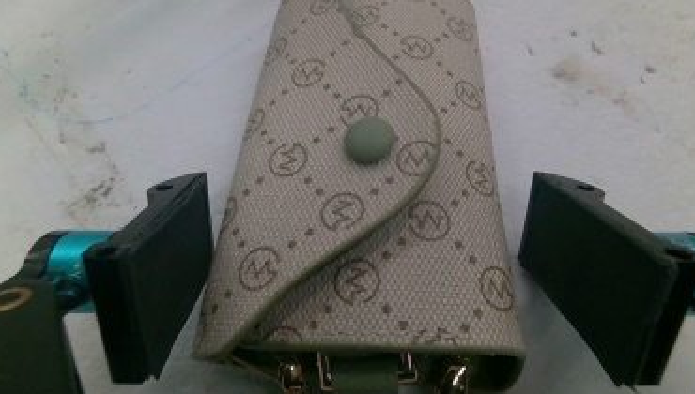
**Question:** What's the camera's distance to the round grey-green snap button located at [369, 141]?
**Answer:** 0.084 meters.

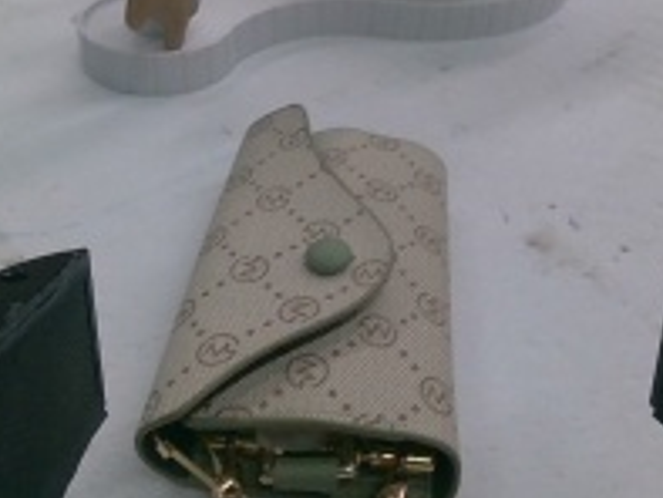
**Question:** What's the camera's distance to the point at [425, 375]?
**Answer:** 0.151 meters.

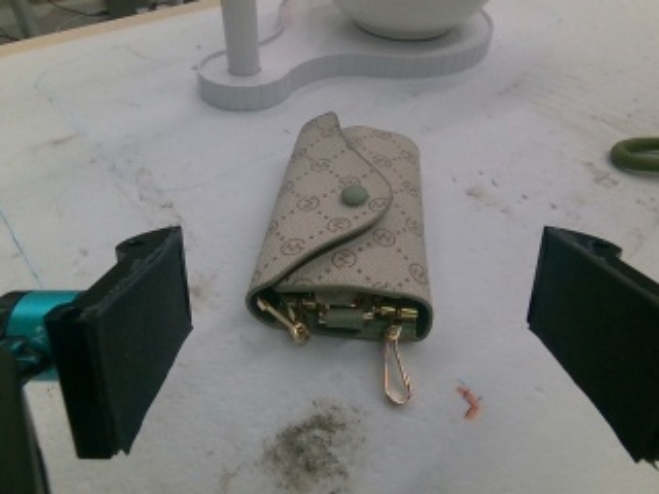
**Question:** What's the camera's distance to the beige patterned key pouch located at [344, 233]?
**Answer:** 0.157 meters.

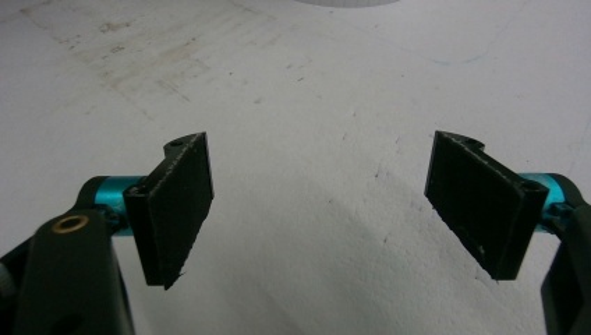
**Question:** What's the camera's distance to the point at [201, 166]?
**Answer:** 0.098 meters.

